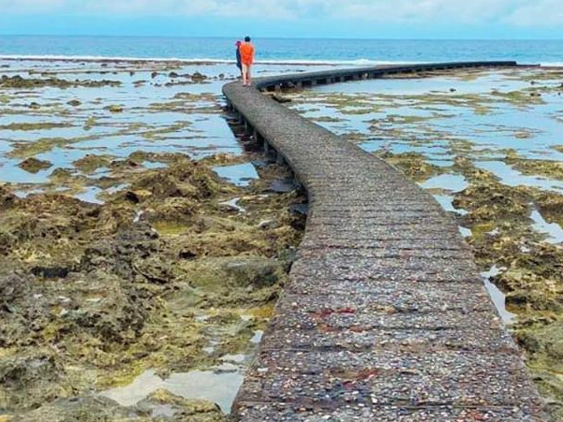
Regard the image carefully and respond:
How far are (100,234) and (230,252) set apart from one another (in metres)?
2.07

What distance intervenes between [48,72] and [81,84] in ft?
52.4

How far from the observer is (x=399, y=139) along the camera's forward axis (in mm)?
21344

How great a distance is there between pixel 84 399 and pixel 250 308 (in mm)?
2512

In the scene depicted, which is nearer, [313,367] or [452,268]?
[313,367]

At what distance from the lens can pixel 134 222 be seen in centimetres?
1208

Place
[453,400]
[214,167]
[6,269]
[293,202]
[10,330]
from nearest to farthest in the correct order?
1. [453,400]
2. [10,330]
3. [6,269]
4. [293,202]
5. [214,167]

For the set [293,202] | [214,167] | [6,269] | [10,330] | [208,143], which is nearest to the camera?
[10,330]

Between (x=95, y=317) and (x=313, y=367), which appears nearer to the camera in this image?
(x=313, y=367)

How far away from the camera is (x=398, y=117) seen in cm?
2736

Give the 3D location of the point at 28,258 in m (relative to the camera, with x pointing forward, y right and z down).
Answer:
(10.17, -2.98, 0.56)

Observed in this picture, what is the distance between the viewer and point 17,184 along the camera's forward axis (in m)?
15.3

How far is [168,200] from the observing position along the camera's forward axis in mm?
13012

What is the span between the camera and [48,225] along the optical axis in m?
11.4

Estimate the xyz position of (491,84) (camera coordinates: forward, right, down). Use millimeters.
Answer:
(46900, 12366, -7467)

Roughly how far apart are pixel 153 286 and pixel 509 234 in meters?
5.04

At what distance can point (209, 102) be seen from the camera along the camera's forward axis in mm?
33979

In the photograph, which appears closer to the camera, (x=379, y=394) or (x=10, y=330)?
(x=379, y=394)

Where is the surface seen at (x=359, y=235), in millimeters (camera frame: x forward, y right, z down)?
(9395, 900, 281)

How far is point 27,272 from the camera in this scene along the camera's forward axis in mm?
9226

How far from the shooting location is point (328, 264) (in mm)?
8283

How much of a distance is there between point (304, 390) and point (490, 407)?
4.00 ft

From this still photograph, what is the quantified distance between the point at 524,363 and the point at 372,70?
163 ft
